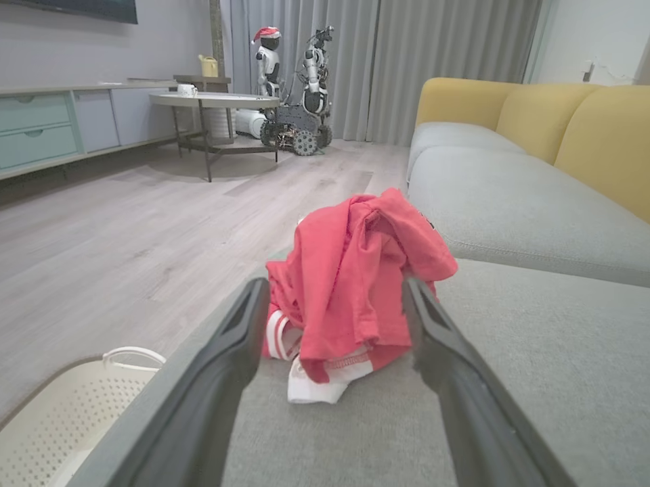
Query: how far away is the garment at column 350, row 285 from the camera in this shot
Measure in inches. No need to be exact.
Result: 9 inches.
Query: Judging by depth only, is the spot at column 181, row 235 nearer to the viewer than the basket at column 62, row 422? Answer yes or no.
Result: No.
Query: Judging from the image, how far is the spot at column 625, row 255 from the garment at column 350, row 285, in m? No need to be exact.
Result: 0.65 meters.
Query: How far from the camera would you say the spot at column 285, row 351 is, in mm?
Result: 285 millimeters.
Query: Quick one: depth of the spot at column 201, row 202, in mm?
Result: 1701 millimeters.
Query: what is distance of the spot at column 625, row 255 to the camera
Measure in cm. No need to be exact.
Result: 59 centimeters.
